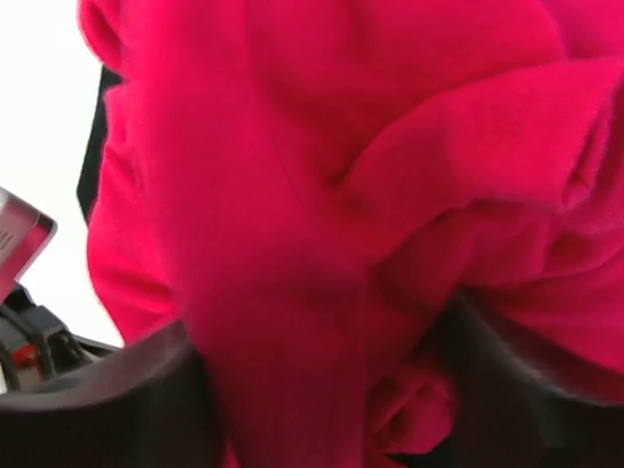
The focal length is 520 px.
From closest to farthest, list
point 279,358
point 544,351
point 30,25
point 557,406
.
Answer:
point 557,406 < point 544,351 < point 279,358 < point 30,25

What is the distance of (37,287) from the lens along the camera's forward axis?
15.76 inches

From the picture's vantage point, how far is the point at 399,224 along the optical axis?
0.11 metres

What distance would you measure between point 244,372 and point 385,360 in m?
0.04

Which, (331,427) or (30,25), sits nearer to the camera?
(331,427)

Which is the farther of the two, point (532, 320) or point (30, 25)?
point (30, 25)

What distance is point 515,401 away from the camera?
0.08 metres

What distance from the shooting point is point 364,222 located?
112mm

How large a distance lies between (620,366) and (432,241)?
6.8 cm

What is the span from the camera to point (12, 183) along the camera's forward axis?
0.42 m

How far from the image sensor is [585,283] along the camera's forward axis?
0.12 metres

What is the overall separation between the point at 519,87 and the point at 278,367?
75 mm

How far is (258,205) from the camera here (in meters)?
0.10

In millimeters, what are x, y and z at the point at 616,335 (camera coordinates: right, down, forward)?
(79, 26, 128)

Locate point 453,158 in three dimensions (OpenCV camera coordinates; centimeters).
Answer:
(2.9, -1.6, 10.5)

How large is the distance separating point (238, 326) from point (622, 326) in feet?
0.32

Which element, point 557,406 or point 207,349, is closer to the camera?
point 557,406

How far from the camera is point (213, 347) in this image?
0.330 ft

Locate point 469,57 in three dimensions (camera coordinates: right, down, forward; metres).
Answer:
(0.033, -0.037, 0.105)

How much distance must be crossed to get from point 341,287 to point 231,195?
31 millimetres

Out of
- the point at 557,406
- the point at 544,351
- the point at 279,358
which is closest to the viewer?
the point at 557,406

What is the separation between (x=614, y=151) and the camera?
0.342 feet

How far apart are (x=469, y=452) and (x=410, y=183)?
58mm
